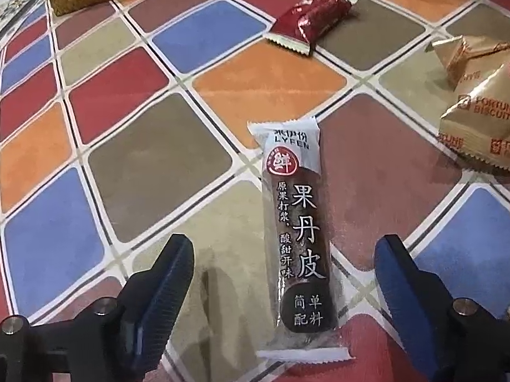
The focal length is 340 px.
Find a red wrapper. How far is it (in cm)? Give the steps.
Position in the image: (297, 29)
Edges: (296, 3), (327, 31)
Size in pixels = sqrt((327 - 296)^2 + (31 - 3)^2) = 42 px
Real size: about 2.6 cm
Depth = focal length * real size / size in pixels = 340 * 2.6 / 42 = 21.0 cm
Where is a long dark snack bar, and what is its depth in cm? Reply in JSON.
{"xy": [297, 232], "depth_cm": 11.8}
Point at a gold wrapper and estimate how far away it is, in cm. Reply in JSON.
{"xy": [488, 124], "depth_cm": 12.2}
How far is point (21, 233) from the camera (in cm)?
15.0
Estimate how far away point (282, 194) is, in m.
0.128
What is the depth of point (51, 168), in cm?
17.6
